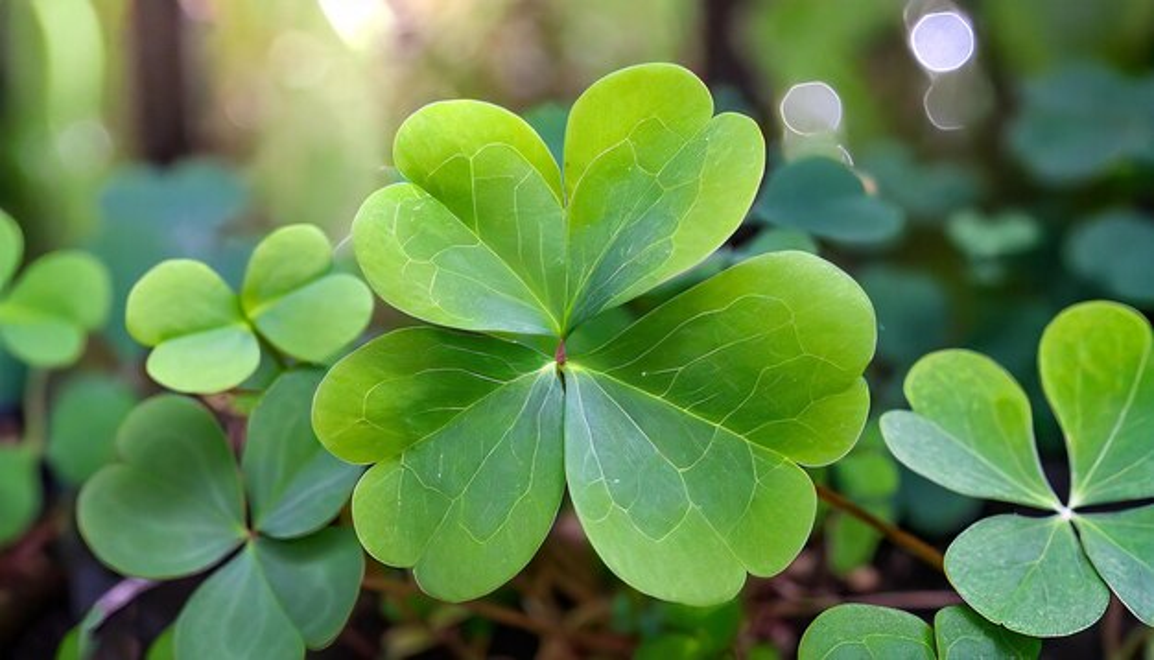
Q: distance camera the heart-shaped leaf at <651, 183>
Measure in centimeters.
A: 14.2 cm
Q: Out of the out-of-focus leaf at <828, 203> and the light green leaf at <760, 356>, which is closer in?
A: the light green leaf
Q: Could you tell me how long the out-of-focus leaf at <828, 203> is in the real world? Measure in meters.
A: 0.018 m
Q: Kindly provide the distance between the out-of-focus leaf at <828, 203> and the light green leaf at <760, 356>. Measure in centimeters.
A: 5.0 cm
